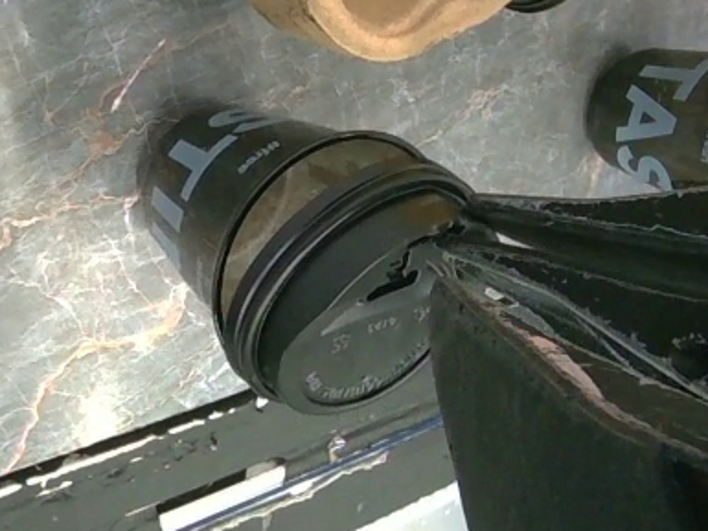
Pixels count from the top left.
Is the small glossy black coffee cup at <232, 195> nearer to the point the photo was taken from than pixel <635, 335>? no
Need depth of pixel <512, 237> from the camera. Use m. 0.218 m
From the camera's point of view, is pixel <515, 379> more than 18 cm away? no
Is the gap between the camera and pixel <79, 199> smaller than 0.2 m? no
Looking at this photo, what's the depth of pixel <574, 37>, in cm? 41.9 cm
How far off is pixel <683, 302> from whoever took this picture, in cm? 17.1 cm
